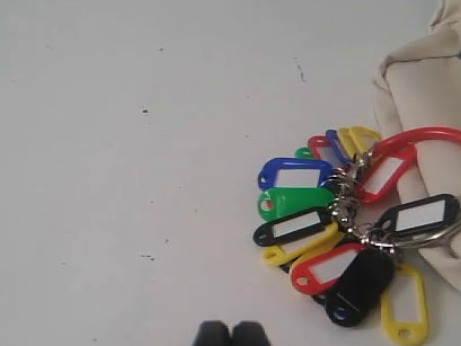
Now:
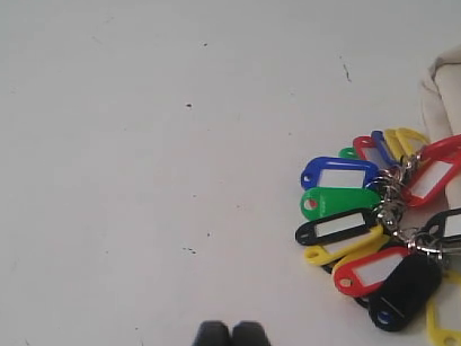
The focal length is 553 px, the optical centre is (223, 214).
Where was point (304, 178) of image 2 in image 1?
[261, 179]
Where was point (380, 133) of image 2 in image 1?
[334, 132]
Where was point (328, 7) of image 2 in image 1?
[282, 9]
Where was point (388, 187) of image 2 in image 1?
[342, 185]
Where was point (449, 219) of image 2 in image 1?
[400, 213]
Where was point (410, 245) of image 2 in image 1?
[364, 240]
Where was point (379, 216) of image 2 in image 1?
[333, 214]
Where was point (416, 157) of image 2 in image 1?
[368, 154]
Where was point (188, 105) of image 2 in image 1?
[144, 110]
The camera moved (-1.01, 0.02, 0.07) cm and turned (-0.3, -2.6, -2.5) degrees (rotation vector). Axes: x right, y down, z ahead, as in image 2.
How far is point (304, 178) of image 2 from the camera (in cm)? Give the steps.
In image 1: (261, 179)
Lens distortion: small
Corrected for the turn = (261, 179) rotated by (0.3, 2.6, 2.5) degrees = (288, 178)
Disparity in x = 288 - 304 = -16 px
Pixels from centre = 288 - 223 = 65 px
Depth = (focal length * move right - pixels from centre * move ahead) / disparity = (553 * (-1.01) - 65 * 0.07) / (-16) = (-558.53 - 4.55) / (-16) = -563.08 / (-16) = 35.2 cm
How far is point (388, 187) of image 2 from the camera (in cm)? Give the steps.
In image 1: (342, 185)
Lens distortion: small
Corrected for the turn = (342, 185) rotated by (0.3, 2.6, 2.5) degrees = (370, 188)
Disparity in x = 370 - 388 = -18 px
Pixels from centre = 370 - 223 = 147 px
Depth = (focal length * move right - pixels from centre * move ahead) / disparity = (553 * (-1.01) - 147 * 0.07) / (-18) = (-558.53 - 10.29) / (-18) = -568.82 / (-18) = 31.6 cm
